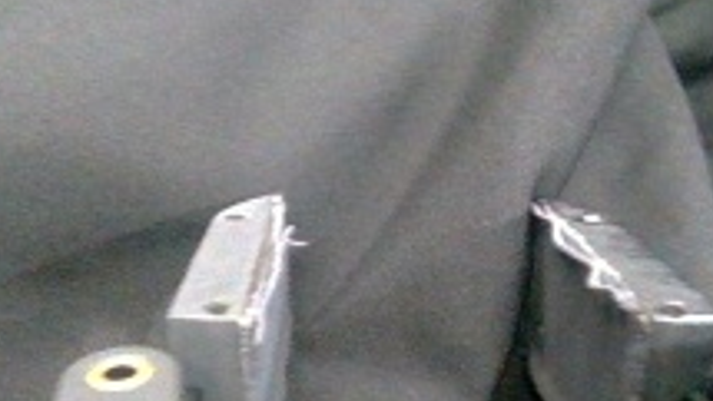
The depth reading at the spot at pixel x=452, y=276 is 12 cm.
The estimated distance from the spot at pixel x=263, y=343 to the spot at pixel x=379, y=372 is 4 cm.
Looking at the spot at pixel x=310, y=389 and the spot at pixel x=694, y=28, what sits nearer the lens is the spot at pixel x=310, y=389.
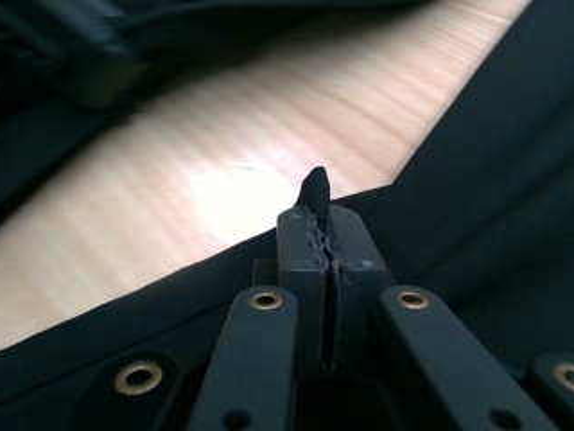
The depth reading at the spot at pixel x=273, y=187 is 13 cm.
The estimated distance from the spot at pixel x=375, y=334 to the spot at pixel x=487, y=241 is 5 cm.
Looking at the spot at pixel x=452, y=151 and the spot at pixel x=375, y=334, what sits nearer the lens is the spot at pixel x=375, y=334.
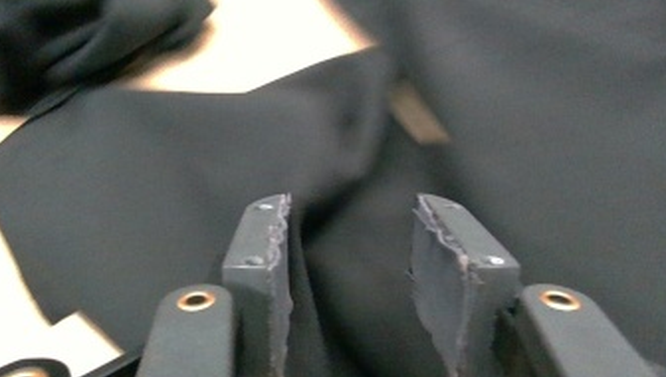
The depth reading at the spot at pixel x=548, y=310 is 7 cm.
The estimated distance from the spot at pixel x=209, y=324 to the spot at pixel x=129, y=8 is 32 cm.
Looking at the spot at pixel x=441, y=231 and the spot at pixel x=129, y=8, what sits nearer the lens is the spot at pixel x=441, y=231.
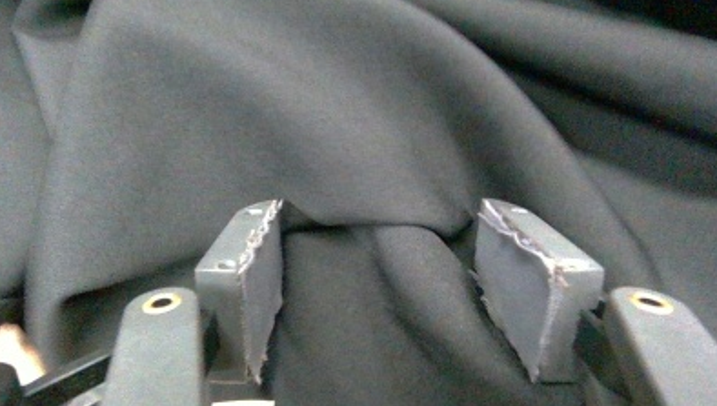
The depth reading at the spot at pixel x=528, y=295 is 8 cm.
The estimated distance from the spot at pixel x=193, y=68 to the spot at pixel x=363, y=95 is 7 cm.
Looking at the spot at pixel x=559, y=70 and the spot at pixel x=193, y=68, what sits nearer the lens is the spot at pixel x=559, y=70.
